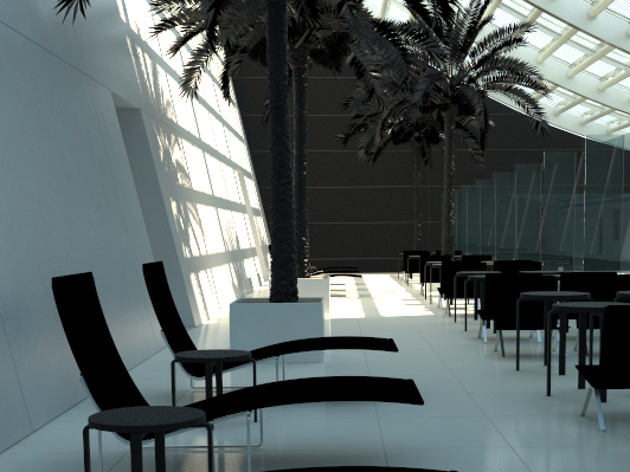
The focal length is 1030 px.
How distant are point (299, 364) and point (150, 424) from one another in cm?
619

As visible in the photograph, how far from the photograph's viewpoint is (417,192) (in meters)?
33.0

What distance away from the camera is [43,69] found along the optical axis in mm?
10336

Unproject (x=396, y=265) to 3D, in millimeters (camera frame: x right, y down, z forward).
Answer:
(2849, 1065, 36184)

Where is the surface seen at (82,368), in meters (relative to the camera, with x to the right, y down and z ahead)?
(-1.28, 0.73, 5.70)

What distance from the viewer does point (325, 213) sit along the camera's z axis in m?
36.2

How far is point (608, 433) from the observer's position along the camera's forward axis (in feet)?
22.6

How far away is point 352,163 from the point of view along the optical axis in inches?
1425

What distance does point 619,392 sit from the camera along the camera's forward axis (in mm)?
8685

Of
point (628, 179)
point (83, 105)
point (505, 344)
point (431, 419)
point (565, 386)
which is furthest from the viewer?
point (628, 179)

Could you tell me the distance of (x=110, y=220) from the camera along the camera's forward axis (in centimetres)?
1156

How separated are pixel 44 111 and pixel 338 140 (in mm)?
24268

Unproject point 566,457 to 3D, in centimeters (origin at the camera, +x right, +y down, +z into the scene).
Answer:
(154, 135, 616)

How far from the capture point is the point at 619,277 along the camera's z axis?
11.9 meters

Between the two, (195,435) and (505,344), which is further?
(505,344)

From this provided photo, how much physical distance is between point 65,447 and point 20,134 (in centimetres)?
326

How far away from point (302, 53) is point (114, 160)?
5563 millimetres

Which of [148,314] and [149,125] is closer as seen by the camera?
[148,314]

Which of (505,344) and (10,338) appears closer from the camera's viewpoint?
(10,338)

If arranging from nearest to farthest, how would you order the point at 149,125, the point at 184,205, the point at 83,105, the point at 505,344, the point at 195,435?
1. the point at 195,435
2. the point at 83,105
3. the point at 505,344
4. the point at 149,125
5. the point at 184,205

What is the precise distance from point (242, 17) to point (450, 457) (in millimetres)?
10865

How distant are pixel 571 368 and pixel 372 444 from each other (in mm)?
4234

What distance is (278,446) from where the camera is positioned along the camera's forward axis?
664cm
